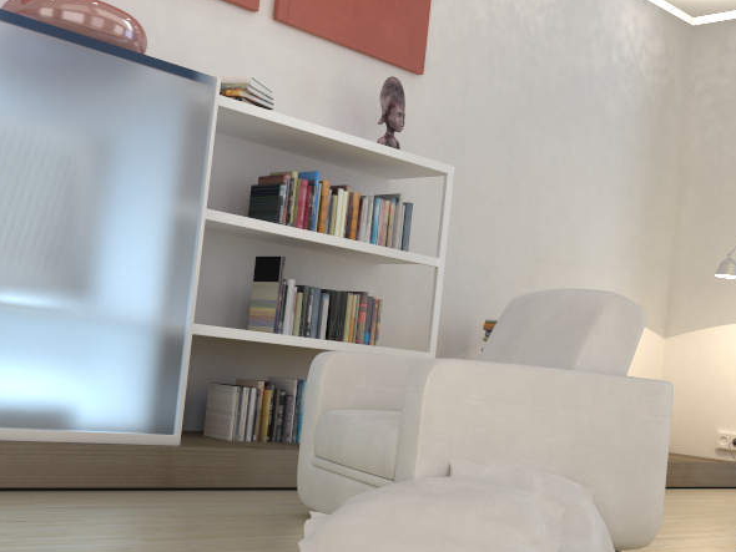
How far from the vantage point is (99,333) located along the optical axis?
153 inches

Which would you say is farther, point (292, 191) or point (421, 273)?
point (421, 273)

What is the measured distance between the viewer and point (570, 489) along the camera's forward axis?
3.14 meters

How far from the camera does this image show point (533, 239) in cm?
665

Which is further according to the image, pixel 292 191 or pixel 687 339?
pixel 687 339

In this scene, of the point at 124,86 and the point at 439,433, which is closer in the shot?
the point at 439,433

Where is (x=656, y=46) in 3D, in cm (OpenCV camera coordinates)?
(197, -156, 754)

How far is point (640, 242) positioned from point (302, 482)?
434cm

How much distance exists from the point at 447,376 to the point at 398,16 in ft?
10.5

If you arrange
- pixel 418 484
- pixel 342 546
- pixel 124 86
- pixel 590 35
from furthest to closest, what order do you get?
pixel 590 35
pixel 124 86
pixel 418 484
pixel 342 546

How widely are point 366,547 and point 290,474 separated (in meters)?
1.73

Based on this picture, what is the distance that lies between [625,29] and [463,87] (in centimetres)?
169

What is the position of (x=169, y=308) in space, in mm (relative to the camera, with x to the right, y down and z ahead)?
(-731, 120, 4085)

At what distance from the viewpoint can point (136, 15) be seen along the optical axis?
476 centimetres

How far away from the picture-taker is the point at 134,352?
3.99m

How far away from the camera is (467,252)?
624 cm

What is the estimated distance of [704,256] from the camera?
7537mm

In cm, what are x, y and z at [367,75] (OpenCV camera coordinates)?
(0, -102, 569)

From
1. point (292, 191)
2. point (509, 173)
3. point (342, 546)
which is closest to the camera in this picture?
point (342, 546)

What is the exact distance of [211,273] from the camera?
5.04 metres

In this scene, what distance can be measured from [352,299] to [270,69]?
116cm

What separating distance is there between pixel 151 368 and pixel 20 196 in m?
0.78

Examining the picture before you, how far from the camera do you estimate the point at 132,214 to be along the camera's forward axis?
13.0 feet
